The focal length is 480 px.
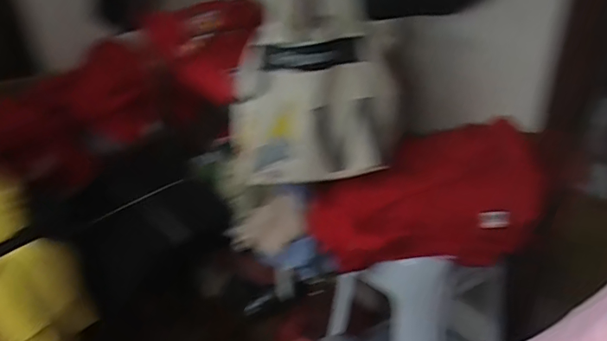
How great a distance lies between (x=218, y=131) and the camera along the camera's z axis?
1.661m

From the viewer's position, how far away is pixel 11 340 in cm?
97.5

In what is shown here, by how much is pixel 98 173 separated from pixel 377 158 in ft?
3.607

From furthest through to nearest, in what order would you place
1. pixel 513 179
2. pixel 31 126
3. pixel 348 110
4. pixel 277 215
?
pixel 31 126
pixel 277 215
pixel 513 179
pixel 348 110

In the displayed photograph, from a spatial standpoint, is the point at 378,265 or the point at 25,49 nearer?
the point at 378,265

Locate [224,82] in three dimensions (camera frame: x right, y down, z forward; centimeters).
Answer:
(-21.9, -24.3, 133.8)

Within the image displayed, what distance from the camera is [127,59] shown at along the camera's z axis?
1.590 m

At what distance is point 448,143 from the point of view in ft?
3.426

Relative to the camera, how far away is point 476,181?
3.386 ft

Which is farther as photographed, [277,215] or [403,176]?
[277,215]

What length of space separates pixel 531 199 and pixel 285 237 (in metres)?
0.641

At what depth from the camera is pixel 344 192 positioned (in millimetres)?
1018

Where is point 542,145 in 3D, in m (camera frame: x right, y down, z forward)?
(0.534, -0.055, 1.081)

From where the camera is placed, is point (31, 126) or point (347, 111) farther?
point (31, 126)

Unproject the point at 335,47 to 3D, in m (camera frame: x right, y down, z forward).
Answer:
(0.058, -0.227, 0.892)

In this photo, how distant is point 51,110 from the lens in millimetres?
1557

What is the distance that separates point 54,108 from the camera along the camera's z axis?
1.558 m

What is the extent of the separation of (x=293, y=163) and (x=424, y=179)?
27.3cm

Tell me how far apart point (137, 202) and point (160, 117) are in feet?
1.000

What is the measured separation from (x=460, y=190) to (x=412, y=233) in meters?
0.135

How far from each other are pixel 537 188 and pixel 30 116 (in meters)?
1.488

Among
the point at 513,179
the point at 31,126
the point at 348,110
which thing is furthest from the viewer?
the point at 31,126

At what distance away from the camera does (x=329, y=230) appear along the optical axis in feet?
3.505
